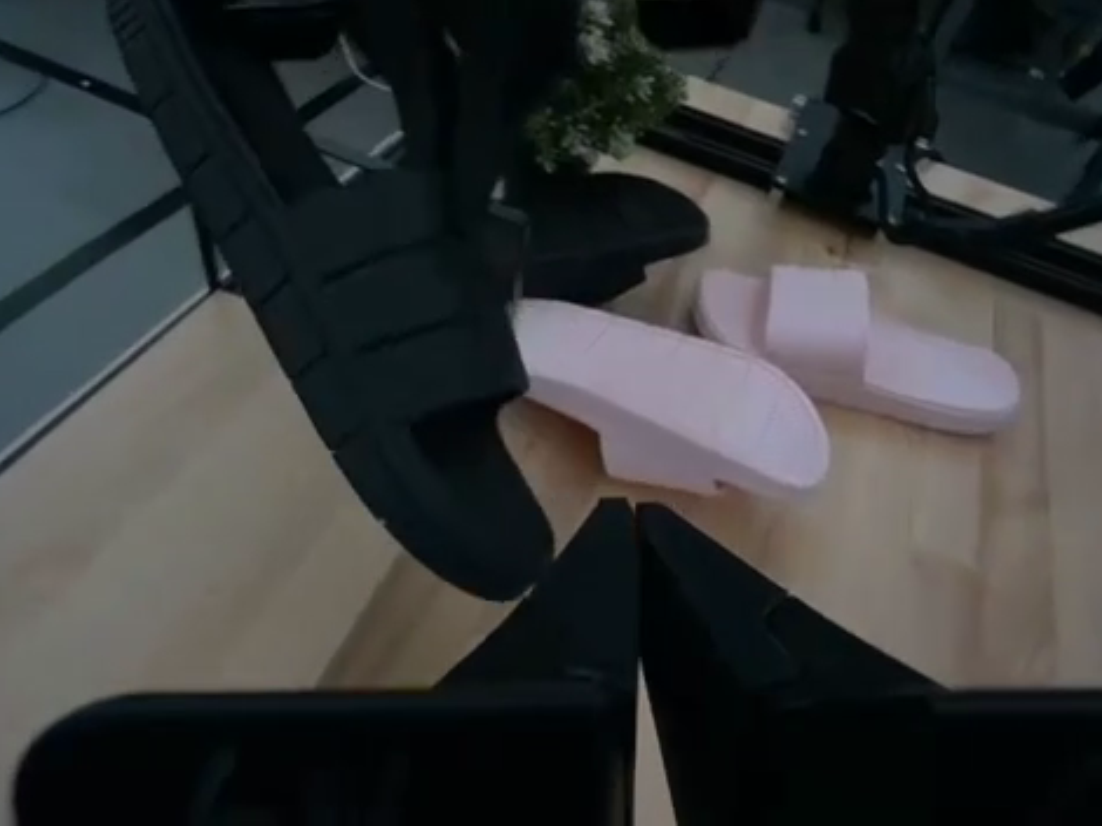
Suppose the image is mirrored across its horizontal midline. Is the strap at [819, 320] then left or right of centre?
right

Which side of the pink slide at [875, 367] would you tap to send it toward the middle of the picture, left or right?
right

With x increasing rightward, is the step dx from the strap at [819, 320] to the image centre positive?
no

